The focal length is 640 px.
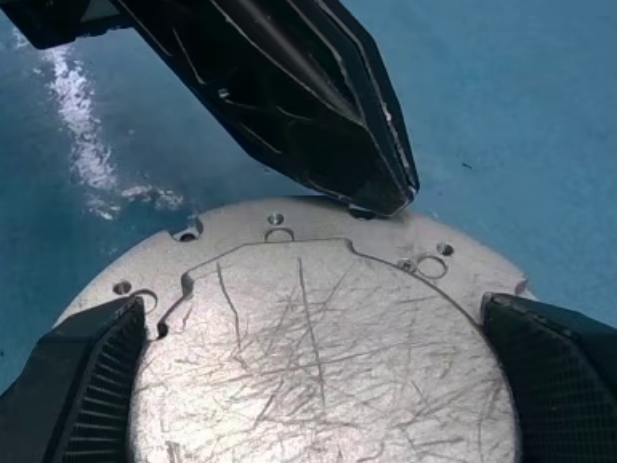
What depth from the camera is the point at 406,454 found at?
0.274 feet

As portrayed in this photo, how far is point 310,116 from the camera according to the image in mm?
112

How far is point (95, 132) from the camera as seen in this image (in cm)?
18.8

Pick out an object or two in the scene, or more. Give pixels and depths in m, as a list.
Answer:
- lid (321, 407): 0.087 m

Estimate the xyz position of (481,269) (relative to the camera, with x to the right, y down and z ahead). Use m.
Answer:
(0.030, 0.007, 0.113)

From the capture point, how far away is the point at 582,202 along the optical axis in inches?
7.07

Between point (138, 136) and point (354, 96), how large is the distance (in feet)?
0.322

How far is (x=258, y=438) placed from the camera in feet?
0.274

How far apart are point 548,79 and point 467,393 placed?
0.513 ft

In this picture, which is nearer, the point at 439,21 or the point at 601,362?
the point at 601,362

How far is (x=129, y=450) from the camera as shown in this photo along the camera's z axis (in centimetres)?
8.2

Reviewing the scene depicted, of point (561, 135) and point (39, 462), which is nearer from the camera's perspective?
point (39, 462)

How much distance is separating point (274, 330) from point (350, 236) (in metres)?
0.028

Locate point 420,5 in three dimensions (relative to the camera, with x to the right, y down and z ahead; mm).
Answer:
(41, -83, 241)

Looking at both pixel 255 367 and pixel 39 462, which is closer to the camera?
pixel 39 462

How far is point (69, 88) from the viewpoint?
200 mm

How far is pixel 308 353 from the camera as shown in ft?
0.305

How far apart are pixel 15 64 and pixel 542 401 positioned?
0.193 m
